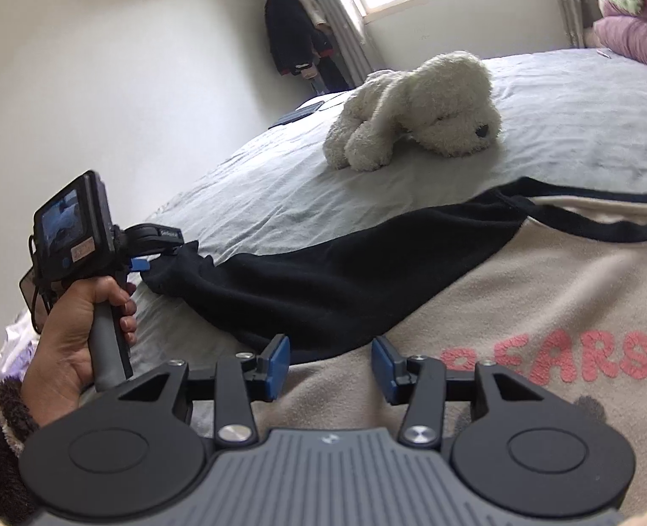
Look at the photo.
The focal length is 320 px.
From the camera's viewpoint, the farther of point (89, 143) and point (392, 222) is point (89, 143).
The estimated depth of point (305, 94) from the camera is 2336 millimetres.
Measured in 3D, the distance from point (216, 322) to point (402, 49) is 2415 millimetres.
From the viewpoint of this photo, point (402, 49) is 1898 millimetres away.
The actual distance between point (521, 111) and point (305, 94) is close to 2333 millimetres.
